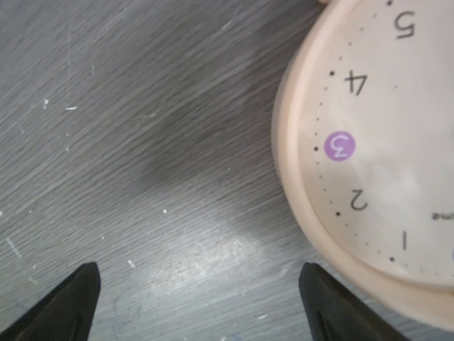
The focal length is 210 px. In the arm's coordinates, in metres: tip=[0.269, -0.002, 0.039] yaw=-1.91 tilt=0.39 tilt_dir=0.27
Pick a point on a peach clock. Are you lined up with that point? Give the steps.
Peach clock: at (405, 123)
Where the gripper would land: (218, 238)
Gap right in the image: about 0.069 m
Gap up in the image: about 0.062 m
Image right, in the arm's axes = (cos(yaw), sin(yaw)) = (cos(-1.91), sin(-1.91)) = (-0.333, -0.943)
Image up, in the arm's axes = (-sin(yaw), cos(yaw)) = (0.943, -0.333)
Move = gap right * image right + gap up * image up = 0.069 * (-0.333, -0.943) + 0.062 * (0.943, -0.333) = (0.035, -0.086) m
New position = tip + move = (0.269, -0.002) + (0.035, -0.086) = (0.304, -0.088) m
Length of the move = sqrt(0.035^2 + (-0.086)^2) = 0.093 m
Lined up (within 0.02 m)? 0.093 >= 0.02, so no
